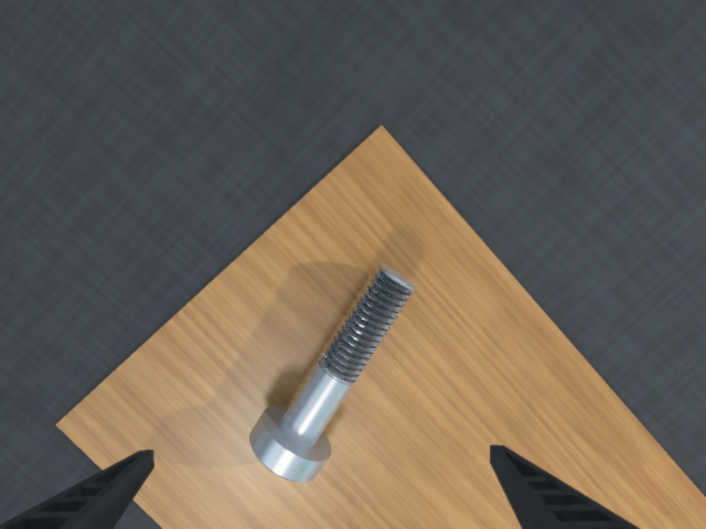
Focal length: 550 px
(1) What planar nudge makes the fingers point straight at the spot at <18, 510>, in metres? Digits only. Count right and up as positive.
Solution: (-0.171, -0.084)
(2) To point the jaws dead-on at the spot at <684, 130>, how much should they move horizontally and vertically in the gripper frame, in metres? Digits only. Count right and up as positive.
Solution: (+0.160, +0.114)
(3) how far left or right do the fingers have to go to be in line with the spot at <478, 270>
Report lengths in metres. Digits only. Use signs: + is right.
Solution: +0.070
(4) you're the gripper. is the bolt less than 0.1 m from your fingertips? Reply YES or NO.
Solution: YES
